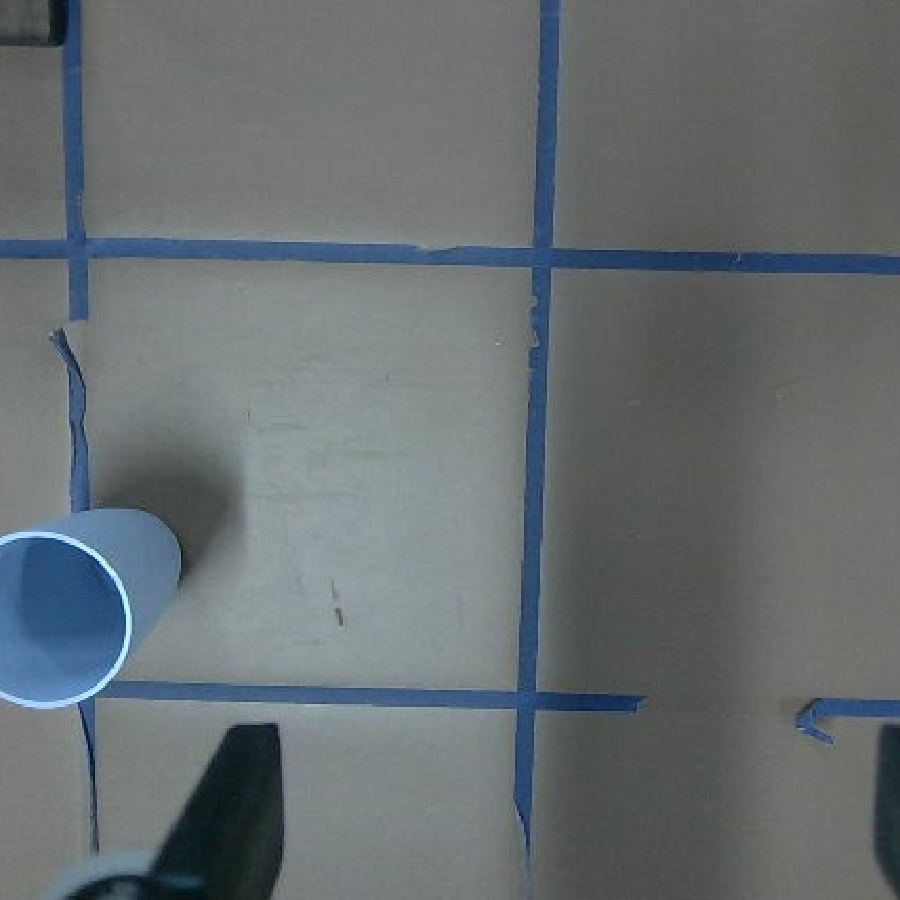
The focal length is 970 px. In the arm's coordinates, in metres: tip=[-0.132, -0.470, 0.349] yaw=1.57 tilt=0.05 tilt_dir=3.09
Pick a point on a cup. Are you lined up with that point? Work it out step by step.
Cup: at (53, 604)
Going straight down, the gripper lands at: (523, 462)
Offset right in the image ≈ -0.238 m
Offset up in the image ≈ -0.061 m
Image right, in the arm's axes = (cos(yaw), sin(yaw)) = (cos(1.57), sin(1.57)) = (0.001, 1.000)
Image up, in the arm's axes = (-sin(yaw), cos(yaw)) = (-1.000, 0.001)
Move = offset right × image right + offset up × image up = -0.238 × (0.001, 1.000) + (-0.061) × (-1.000, 0.001) = (0.061, -0.238) m
Goal = tip + move = (-0.132, -0.470) + (0.061, -0.238) = (-0.071, -0.708) m
Length of the move = √(0.061² + (-0.238)²) = 0.246 m
Lined up (within 0.02 m)? 0.246 ≥ 0.02, so no
